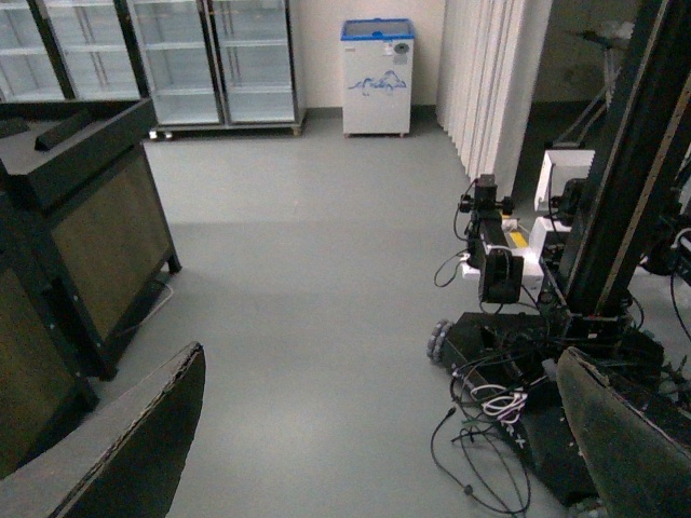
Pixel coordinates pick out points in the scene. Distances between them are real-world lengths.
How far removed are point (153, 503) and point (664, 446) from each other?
0.090 metres

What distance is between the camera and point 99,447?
67mm

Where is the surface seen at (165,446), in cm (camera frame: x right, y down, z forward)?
(-3.5, 3.5, 8.2)

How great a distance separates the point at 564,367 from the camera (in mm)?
99

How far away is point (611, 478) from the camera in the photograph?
8.3 cm

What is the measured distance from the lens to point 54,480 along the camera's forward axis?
61mm

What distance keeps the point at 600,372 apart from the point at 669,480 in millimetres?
22

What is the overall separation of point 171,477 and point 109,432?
0.022 m

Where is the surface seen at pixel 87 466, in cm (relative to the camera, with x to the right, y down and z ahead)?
(-3.9, 3.0, 6.3)

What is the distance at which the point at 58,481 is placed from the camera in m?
0.061

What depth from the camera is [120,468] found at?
2.71 inches

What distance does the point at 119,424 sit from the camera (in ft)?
0.235

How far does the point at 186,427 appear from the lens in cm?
8.9

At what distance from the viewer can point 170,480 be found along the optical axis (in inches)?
3.34

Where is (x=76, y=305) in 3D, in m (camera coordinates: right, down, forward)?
(-0.725, 0.113, 1.144)
